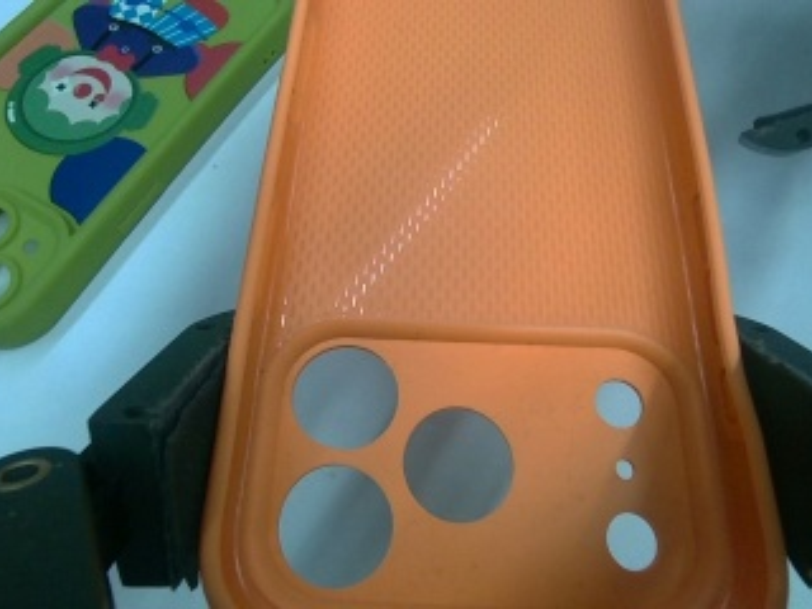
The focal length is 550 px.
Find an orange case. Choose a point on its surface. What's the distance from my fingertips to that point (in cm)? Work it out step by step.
Where the fingertips would meet: pixel (470, 341), depth ≈ 11.4 cm
Orange case: pixel (488, 239), depth ≈ 8.6 cm
Ahead = object depth − fingertip depth = 8.6 − 11.4 = -2.8 cm
Right of the fingertips ≈ 0.0 cm
Down from the fingertips ≈ -1.8 cm
Distance = √(ahead² + right² + down²) = √((-2.8)² + 0.0² + (-1.8)²) = 3.3 cm
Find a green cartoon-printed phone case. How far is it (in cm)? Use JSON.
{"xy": [44, 145], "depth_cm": 16.5}
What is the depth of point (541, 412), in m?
0.077
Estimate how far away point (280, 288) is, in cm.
8.3
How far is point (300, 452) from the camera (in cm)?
7.4
